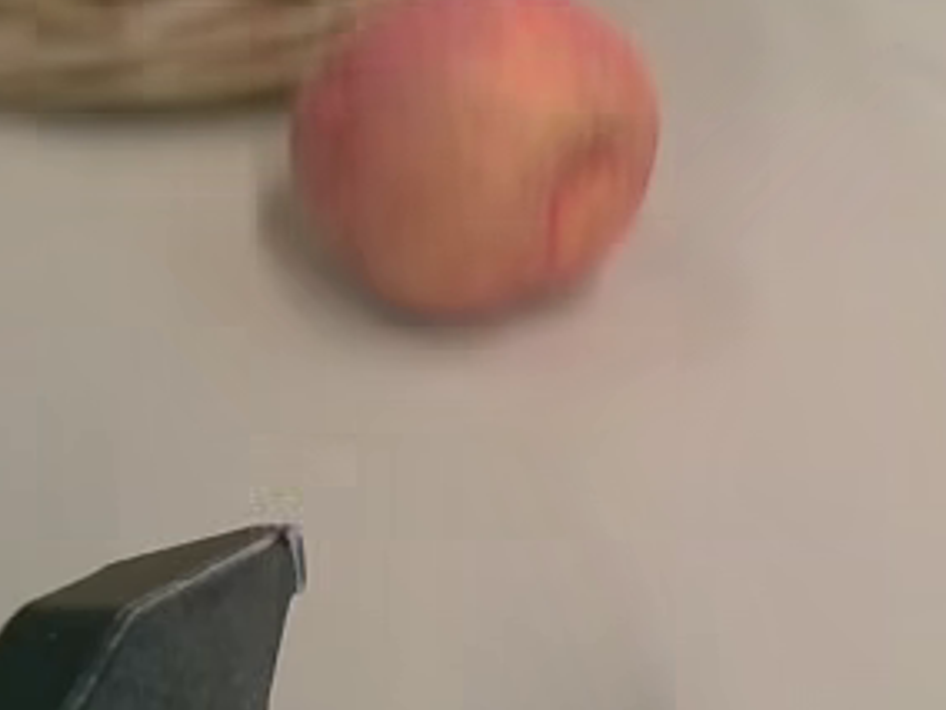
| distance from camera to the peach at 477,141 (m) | 0.210 |
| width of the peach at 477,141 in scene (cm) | 5.6 |
